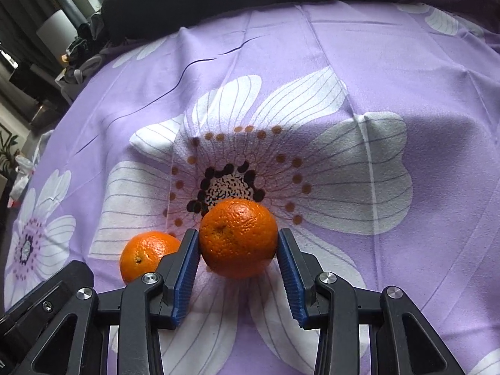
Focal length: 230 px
the orange at 238,238 grasp width: 0.039 m
nearest pick (the orange at 238,238, the purple cloth at 371,68): The orange
